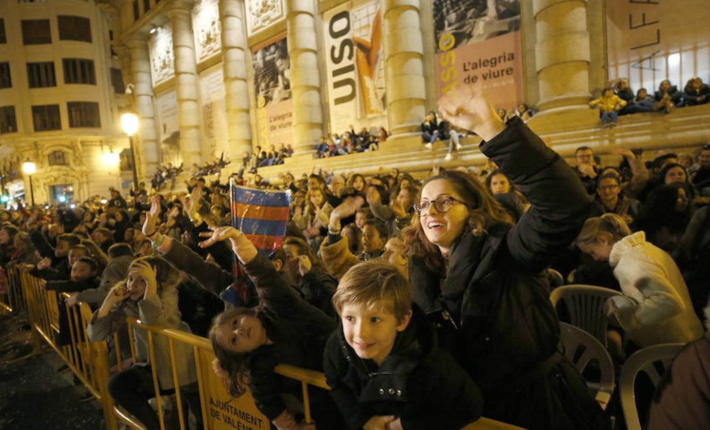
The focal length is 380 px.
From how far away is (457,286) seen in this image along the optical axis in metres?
1.52

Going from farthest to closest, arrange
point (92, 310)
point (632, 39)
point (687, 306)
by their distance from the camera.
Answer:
point (632, 39) → point (92, 310) → point (687, 306)

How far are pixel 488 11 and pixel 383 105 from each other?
4.79 meters

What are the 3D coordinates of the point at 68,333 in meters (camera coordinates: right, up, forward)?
(-3.07, -1.27, 4.08)

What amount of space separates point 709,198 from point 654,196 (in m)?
0.62

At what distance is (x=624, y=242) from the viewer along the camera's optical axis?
2.35 metres

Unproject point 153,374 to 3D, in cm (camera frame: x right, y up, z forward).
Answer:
(-147, -116, 278)

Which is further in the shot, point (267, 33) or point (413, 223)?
point (267, 33)

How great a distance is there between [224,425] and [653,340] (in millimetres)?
2643

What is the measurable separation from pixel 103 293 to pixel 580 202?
161 inches

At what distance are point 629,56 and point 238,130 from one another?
16.9 meters

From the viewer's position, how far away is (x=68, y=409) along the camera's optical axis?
380 cm

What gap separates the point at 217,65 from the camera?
22.1 metres

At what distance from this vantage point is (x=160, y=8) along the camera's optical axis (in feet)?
77.9

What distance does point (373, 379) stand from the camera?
4.67ft

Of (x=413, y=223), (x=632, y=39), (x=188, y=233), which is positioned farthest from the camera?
(x=632, y=39)

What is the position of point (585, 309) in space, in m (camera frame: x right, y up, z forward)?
(1.64, -0.67, 2.76)

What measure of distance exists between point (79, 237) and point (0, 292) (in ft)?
9.34

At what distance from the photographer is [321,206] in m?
6.34

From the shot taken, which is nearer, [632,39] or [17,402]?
[17,402]

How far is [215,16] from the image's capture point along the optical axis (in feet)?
70.4

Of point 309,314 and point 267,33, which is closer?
point 309,314

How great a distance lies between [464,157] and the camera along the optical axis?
10.9m
